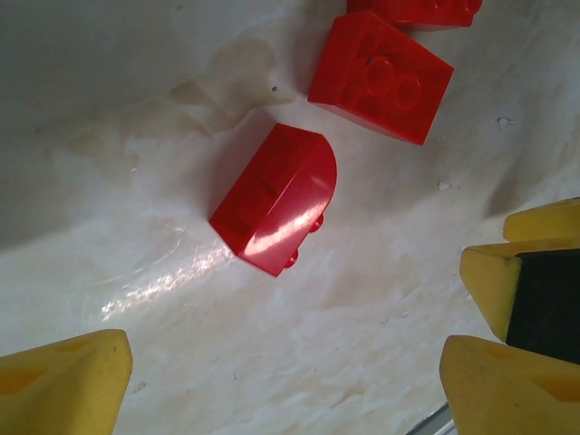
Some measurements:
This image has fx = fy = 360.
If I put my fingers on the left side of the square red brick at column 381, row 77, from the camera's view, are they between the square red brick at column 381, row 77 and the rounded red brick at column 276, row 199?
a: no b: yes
b

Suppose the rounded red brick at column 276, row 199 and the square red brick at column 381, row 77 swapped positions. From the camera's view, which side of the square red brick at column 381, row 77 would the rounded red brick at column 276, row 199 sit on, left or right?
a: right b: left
a

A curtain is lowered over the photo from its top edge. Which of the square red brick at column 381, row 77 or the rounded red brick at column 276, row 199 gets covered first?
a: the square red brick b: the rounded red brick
a

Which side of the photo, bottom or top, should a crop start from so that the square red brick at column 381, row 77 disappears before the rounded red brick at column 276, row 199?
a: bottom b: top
b

